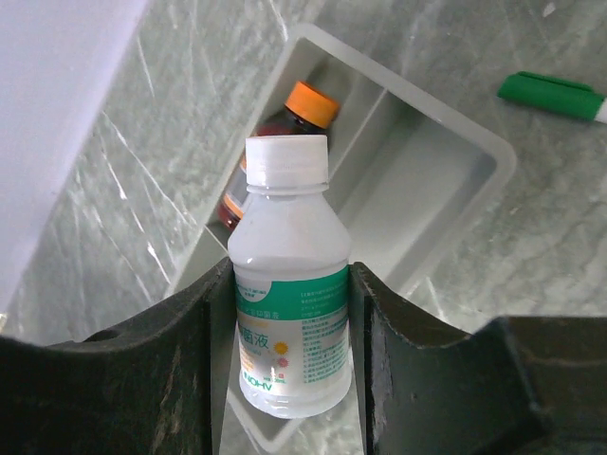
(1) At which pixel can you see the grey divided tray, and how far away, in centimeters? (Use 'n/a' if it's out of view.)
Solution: 474,142, 16.5 centimeters
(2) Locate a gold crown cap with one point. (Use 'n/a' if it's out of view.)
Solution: n/a
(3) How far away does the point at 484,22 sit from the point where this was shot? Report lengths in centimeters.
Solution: 18.9
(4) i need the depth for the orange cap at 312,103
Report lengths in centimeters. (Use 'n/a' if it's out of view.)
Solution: 20.8
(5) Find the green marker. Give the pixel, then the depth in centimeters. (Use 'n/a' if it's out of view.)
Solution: 552,95, 16.6 centimeters
